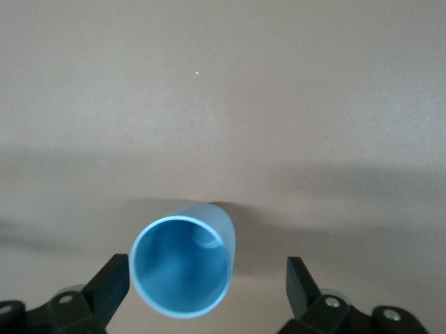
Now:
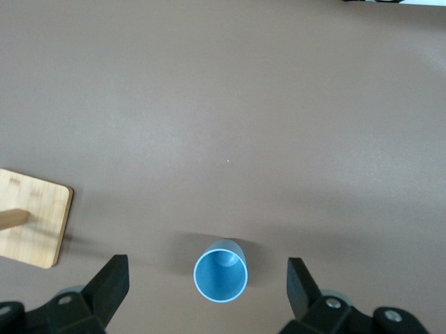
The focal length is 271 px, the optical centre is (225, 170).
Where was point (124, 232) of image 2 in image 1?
[52, 204]
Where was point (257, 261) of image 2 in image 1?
[260, 238]
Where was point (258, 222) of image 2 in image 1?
[257, 173]
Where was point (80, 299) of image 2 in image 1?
on the gripper
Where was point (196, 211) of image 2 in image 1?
[156, 163]
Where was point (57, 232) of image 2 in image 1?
out of view
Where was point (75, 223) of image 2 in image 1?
out of view
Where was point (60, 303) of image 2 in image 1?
on the gripper
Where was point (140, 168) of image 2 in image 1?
[63, 100]
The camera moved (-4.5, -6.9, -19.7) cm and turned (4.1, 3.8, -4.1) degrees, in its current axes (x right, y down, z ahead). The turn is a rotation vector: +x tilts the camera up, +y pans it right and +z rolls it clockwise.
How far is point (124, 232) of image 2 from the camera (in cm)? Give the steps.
Match in image 1: (52, 204)
Lens distortion: small
With the camera's turn undone = (52, 204) rotated by (-4.1, -3.8, 4.1) degrees = (21, 212)
Disparity in x = 21 - 124 = -103 px
Pixels from centre = 21 - 225 = -204 px
Depth = (focal length × move right - pixels from centre × move ahead) / disparity = (271 × (-4.5) - (-204) × (-19.7)) / (-103) = (-1219.5 - 4018.8) / (-103) = -5238.3 / (-103) = 50.9 cm
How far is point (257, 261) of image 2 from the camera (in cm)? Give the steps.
Match in image 1: (260, 238)
Lens distortion: small
With the camera's turn undone = (260, 238) rotated by (-4.1, -3.8, 4.1) degrees = (237, 260)
Disparity in x = 237 - 257 = -20 px
Pixels from centre = 237 - 225 = 12 px
Depth = (focal length × move right - pixels from centre × move ahead) / disparity = (271 × (-4.5) - 12 × (-19.7)) / (-20) = (-1219.5 - (-236.4)) / (-20) = -983.1 / (-20) = 49.2 cm
